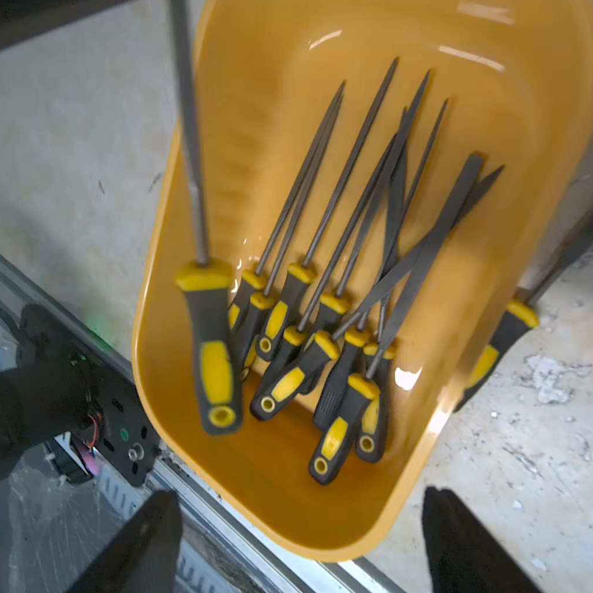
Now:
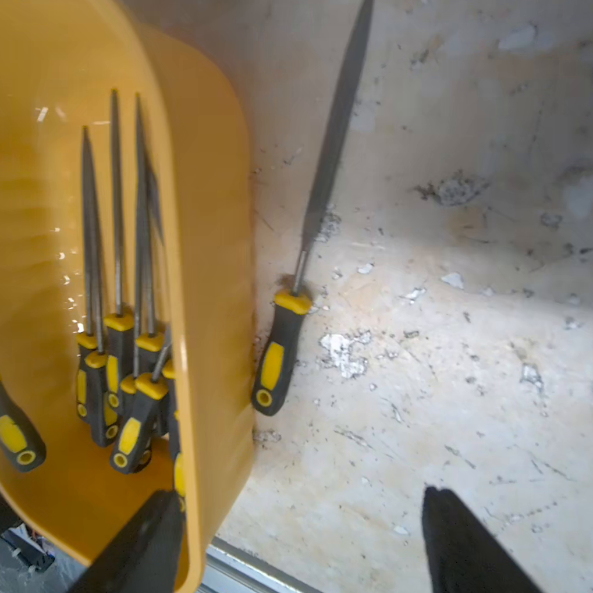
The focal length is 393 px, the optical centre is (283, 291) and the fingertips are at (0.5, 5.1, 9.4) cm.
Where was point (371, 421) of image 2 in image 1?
[552, 451]
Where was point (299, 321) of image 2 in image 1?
[521, 334]
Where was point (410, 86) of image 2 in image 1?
out of view
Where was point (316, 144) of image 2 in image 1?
out of view
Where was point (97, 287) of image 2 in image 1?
[288, 233]
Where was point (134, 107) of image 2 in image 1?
[420, 82]
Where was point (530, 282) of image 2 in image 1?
out of view
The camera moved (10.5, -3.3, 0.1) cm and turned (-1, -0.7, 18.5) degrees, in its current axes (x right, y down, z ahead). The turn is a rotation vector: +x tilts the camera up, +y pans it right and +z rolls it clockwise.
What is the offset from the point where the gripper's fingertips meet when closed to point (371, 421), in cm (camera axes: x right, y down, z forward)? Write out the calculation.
Same point in image 1: (552, 451)
Lens distortion: small
With the camera's turn undone = (552, 451) rotated by (1, 0.7, -18.5) degrees = (594, 350)
Disparity in x = 594 - 371 = 223 px
Pixels from centre = 594 - 283 = 311 px
Depth = (focal length * move right - pixels from centre * move ahead) / disparity = (393 * 10.5 - 311 * 0.1) / 223 = (4126.5 - 31.1) / 223 = 4095.4 / 223 = 18.4 cm
Right of the camera: about 4.1 cm
Down from the camera: about 5.7 cm
Offset = (right, down, depth) - fingertips = (4.1, 5.7, 18.4) - (0.5, 5.1, 9.4) = (3.6, 0.6, 9.0) cm
Is that point where the fingertips would close? no
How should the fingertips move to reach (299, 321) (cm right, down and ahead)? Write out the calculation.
Same point in image 1: (521, 334)
Lens distortion: small
With the camera's turn undone = (521, 334) rotated by (1, 0.7, -18.5) degrees = (528, 248)
Disparity in x = 528 - 299 = 229 px
Pixels from centre = 528 - 283 = 245 px
Depth = (focal length * move right - pixels from centre * move ahead) / disparity = (393 * 10.5 - 245 * 0.1) / 229 = (4126.5 - 24.5) / 229 = 4102 / 229 = 17.9 cm
Right of the camera = (x - centre x) * depth / focal length = (299 - 283) * 17.9 / 393 = 0.7 cm
Down from the camera = (y - centre y) * depth / focal length = (321 - 291) * 17.9 / 393 = 1.4 cm
Offset = (right, down, depth) - fingertips = (0.7, 1.4, 17.9) - (0.5, 5.1, 9.4) = (0.2, -3.7, 8.5) cm
Is that point where the fingertips would close? no
